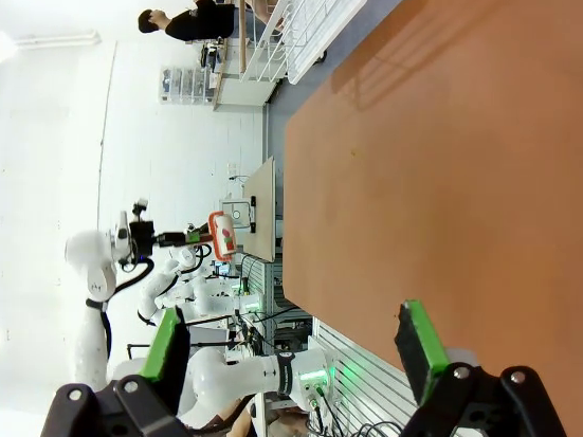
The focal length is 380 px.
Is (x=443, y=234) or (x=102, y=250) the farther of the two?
(x=102, y=250)

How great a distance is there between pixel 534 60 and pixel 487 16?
106mm

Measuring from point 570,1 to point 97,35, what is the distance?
389.7 cm

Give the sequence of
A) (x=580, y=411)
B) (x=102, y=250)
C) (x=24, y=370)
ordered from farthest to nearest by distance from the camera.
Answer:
(x=24, y=370) > (x=102, y=250) > (x=580, y=411)

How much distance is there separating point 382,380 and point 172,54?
11.531 feet

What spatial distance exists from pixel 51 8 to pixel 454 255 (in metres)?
3.87

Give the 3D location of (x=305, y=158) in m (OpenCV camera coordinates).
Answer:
(0.043, -0.191, 1.204)

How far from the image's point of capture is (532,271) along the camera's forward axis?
1.101 ft

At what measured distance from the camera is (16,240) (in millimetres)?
2786

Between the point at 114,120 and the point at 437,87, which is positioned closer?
the point at 437,87

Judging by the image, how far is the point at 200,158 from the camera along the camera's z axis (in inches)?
131.49

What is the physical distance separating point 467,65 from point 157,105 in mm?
3298

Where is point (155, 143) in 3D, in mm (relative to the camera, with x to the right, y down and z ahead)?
(-1221, -669, 3236)

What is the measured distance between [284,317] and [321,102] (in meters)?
1.32

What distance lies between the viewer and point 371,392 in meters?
0.75

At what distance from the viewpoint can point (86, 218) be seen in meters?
3.00

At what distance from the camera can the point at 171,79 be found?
10.858ft

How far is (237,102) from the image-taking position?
3.46m

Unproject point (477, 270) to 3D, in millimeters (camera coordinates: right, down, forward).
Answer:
(225, 63, 423)

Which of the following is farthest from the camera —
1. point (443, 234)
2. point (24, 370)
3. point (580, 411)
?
point (24, 370)

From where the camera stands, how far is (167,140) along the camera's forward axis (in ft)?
10.73

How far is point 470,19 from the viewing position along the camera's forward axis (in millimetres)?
414
